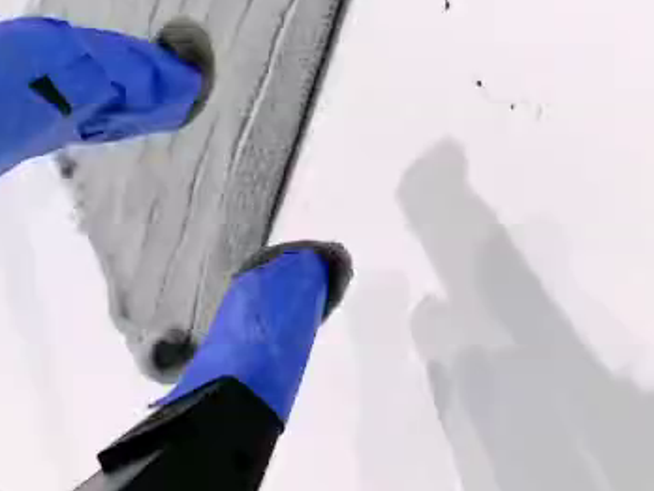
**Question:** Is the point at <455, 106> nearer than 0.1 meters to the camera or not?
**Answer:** no

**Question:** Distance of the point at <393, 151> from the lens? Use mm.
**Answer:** approximately 167 millimeters

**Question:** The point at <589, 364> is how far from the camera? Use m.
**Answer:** approximately 0.123 meters

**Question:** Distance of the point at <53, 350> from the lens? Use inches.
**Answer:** approximately 14.0 inches

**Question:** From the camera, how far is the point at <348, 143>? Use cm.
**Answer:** approximately 18.1 centimeters

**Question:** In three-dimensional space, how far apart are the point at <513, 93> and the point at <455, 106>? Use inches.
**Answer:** approximately 0.6 inches

